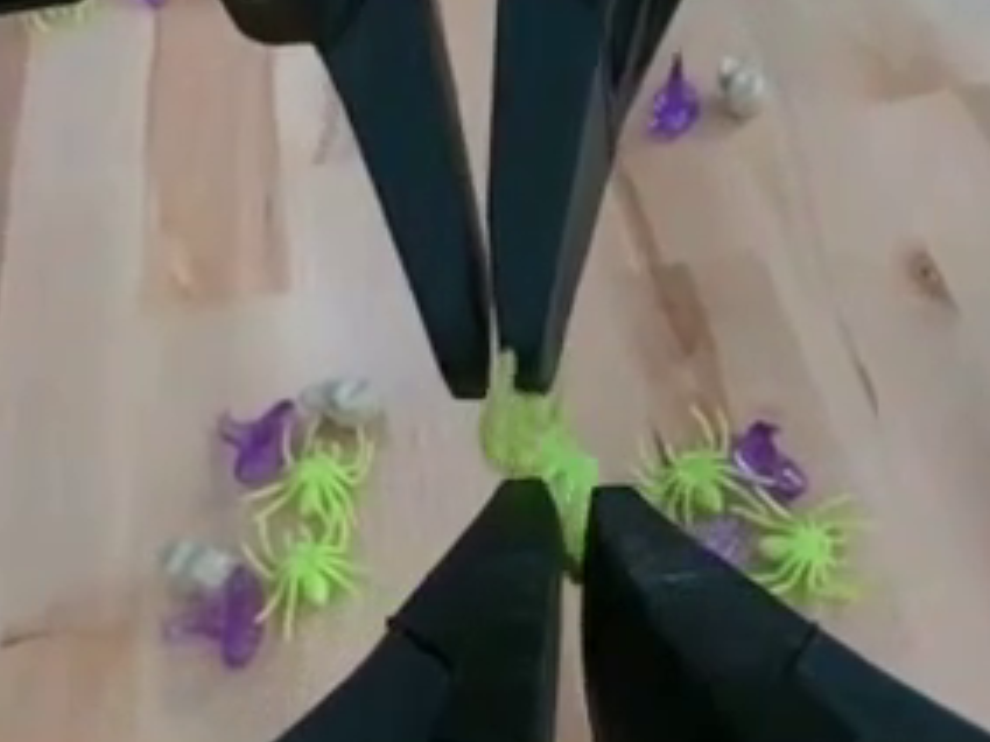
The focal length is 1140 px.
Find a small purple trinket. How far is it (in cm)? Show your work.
Location: (771, 467)
Edge pixels: (745, 431), (792, 501)
Apparent size = √((792 − 745)² + (501 − 431)²) = 84 px
Physical size ≈ 2.0 cm
Depth = focal length × physical size / apparent size = 1140 × 2.0 / 84 = 27.1 cm
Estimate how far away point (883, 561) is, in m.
0.258
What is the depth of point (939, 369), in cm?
28.7
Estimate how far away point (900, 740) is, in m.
0.061
